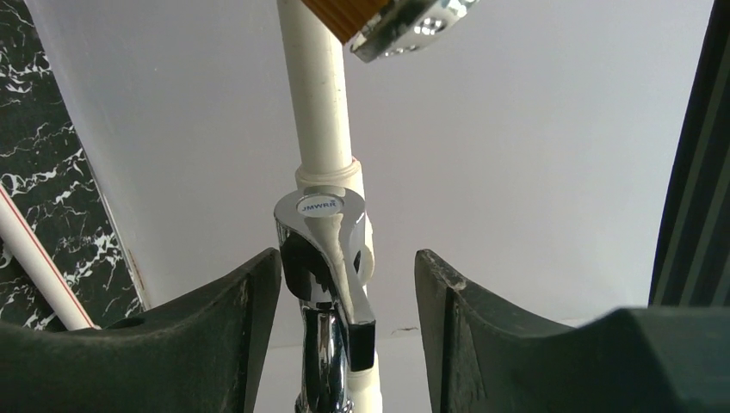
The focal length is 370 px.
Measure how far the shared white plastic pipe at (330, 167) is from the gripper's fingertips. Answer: roughly 4.4 cm
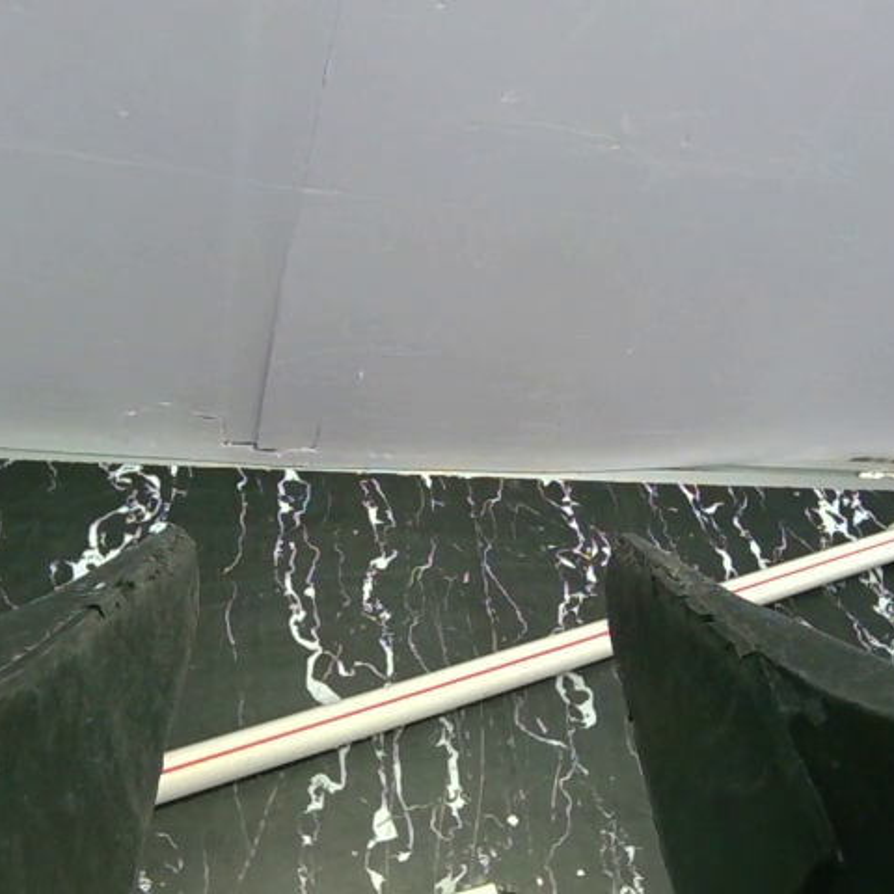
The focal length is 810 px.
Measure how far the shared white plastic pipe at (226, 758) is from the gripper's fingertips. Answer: roughly 34.8 cm
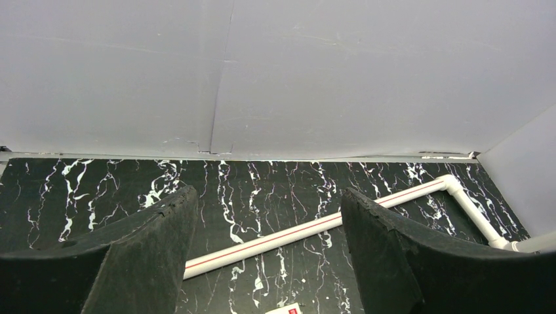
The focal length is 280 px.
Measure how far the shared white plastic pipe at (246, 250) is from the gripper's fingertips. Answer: roughly 35.9 cm
